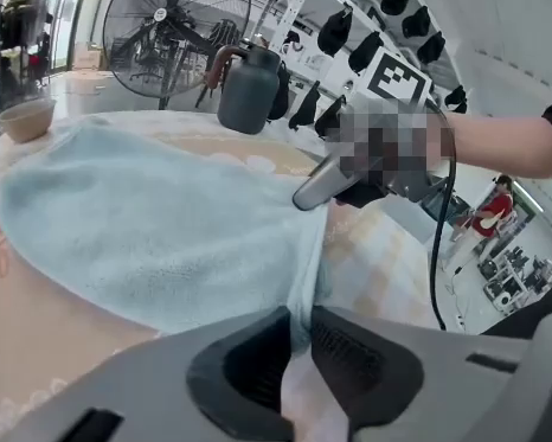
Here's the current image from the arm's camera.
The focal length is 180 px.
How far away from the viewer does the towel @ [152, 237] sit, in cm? 14.6
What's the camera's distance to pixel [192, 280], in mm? 137
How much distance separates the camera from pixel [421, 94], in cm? 11.7
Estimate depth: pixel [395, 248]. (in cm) 30.2
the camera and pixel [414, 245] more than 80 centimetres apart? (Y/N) N.
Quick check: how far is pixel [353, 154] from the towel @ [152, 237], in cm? 20.2
